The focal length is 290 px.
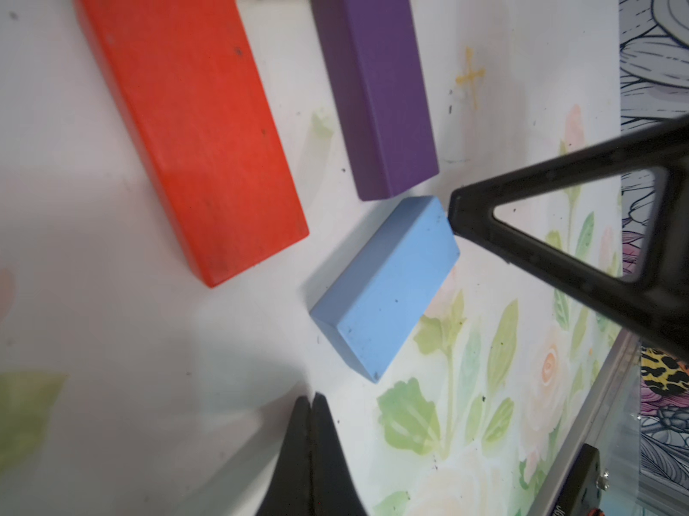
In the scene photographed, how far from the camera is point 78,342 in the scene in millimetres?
59

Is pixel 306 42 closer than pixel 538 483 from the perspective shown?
Yes

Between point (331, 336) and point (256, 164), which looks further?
point (331, 336)

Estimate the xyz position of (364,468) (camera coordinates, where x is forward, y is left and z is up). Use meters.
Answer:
(0.121, -0.007, -0.080)

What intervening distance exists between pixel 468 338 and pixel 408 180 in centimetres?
9.8

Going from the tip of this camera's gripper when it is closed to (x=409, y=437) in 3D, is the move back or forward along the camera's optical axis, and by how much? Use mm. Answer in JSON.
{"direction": "forward", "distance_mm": 41}

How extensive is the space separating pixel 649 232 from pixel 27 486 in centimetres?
17.3

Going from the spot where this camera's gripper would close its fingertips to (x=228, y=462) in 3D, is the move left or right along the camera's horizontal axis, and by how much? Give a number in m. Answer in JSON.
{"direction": "left", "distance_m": 0.025}

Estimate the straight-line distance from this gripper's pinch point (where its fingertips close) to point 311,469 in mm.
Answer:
27

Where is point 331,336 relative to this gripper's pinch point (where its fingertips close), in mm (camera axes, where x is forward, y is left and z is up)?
(1, -5, 23)

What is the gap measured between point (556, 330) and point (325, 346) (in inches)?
8.52

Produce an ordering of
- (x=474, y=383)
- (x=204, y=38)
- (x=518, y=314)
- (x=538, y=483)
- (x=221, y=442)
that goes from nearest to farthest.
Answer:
(x=204, y=38)
(x=221, y=442)
(x=474, y=383)
(x=518, y=314)
(x=538, y=483)

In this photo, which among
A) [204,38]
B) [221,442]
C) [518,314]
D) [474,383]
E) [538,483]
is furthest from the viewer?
[538,483]

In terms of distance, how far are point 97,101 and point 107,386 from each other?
0.06 metres

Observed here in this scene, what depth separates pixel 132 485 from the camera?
0.227ft

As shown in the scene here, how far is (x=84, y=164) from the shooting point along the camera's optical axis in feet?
0.19

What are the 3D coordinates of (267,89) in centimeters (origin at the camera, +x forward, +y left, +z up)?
(8.1, 2.3, 4.6)

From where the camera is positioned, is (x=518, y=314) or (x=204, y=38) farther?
(x=518, y=314)

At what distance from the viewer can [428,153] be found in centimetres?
10.4

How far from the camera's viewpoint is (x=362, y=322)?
0.09m

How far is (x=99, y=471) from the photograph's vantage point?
64 millimetres

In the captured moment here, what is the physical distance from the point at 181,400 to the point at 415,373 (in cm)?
9.7

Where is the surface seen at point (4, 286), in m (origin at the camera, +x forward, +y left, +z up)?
(0.051, 0.068, -0.005)

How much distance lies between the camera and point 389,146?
93 mm

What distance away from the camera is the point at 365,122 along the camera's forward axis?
0.296ft

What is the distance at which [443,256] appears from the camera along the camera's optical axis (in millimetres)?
115
